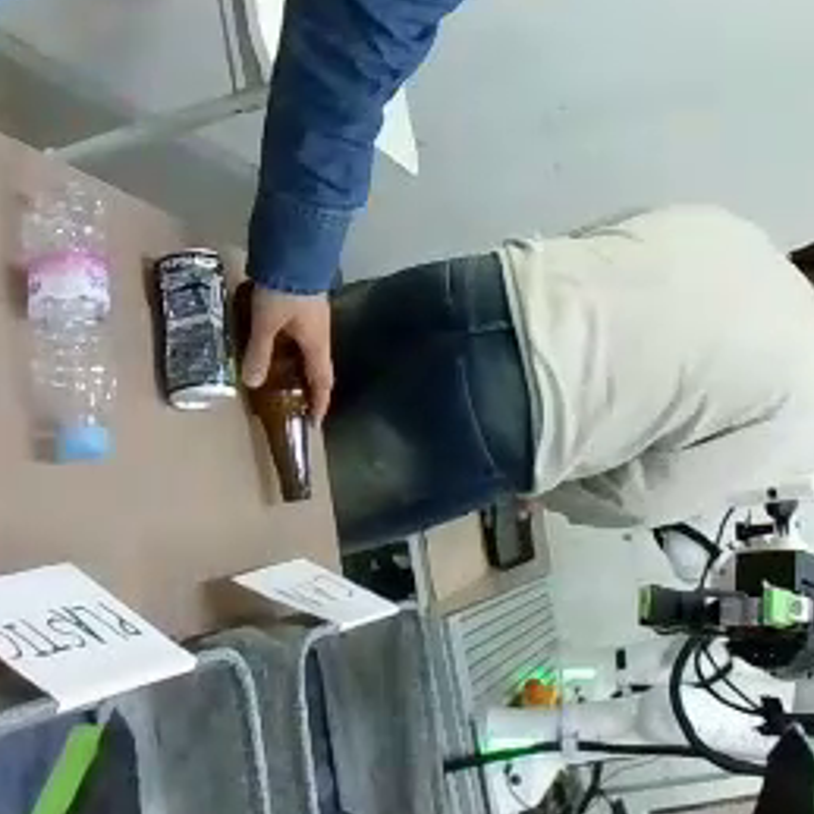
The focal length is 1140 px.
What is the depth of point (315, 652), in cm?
89.3
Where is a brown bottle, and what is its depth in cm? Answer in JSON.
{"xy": [281, 403], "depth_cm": 92.7}
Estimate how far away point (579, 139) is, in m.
2.952
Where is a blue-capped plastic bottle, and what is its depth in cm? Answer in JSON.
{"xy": [64, 246], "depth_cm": 66.8}
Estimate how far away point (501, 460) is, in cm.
117.3
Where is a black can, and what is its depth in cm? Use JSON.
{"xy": [196, 369], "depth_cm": 81.1}
